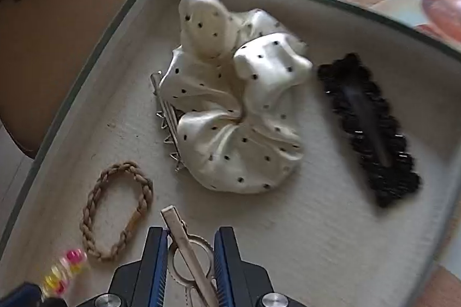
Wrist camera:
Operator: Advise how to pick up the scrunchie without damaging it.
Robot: Pinch the fabric gently and avoid snagging it
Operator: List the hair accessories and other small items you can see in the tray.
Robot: Scrunchie, black beaded clip, metal clips, braided band, colourful beads
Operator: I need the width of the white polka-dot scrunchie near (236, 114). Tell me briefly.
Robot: Somewhere near 7.3 centimeters.
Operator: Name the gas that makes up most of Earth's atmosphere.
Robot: Nitrogen
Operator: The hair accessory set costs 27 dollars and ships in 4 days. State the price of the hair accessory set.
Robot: 27 dollars
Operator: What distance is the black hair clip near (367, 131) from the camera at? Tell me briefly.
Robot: Its depth is about 14.8 centimeters.
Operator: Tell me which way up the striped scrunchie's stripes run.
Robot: It has no stripes; it has dark polka dots
